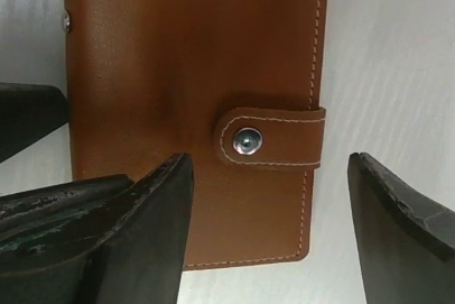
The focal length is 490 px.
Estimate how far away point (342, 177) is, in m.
0.190
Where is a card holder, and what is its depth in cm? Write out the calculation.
Location: (188, 77)
Edge pixels: (69, 117), (324, 120)
Size in the image = √((324 − 69)² + (120 − 117)²) = 255 px
Physical size ≈ 8.3 cm
Depth = focal length × physical size ÷ size in the image = 490 × 8.3 ÷ 255 = 15.9 cm
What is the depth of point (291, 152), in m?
0.166
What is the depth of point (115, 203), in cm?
10.1
